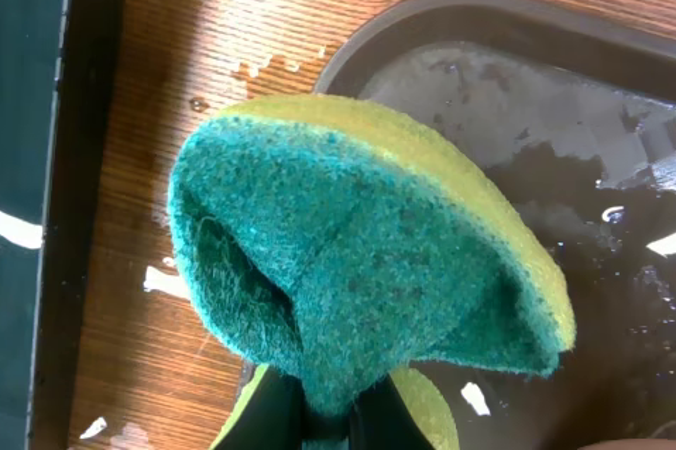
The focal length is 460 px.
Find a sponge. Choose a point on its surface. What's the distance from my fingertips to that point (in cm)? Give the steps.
Where the fingertips would meet: at (324, 359), depth ≈ 9.5 cm
Sponge: at (364, 264), depth ≈ 6.9 cm
Ahead = object depth - fingertip depth = 6.9 - 9.5 = -2.6 cm
Right of the fingertips ≈ 0.6 cm
Down from the fingertips ≈ -2.4 cm
Distance = √(ahead² + right² + down²) = √((-2.6)² + 0.6² + (-2.4)²) = 3.6 cm
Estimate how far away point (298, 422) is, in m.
0.068
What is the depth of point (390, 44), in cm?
13.8
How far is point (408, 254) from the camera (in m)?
0.068
